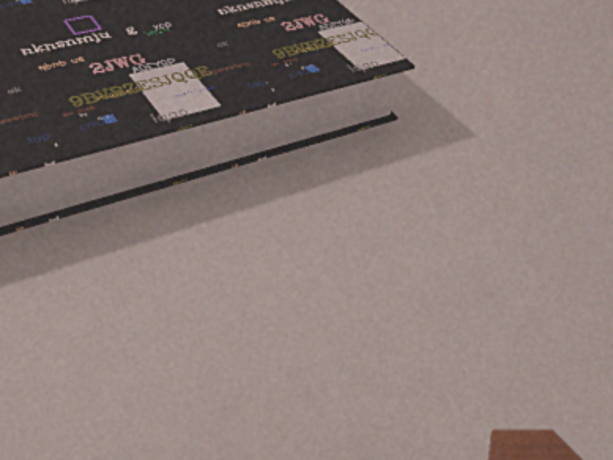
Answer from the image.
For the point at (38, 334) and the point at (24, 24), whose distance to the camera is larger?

the point at (24, 24)

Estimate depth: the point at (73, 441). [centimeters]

13.8 centimeters

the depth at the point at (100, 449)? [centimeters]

13.8 centimeters

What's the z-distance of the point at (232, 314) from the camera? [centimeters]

16.7 centimeters

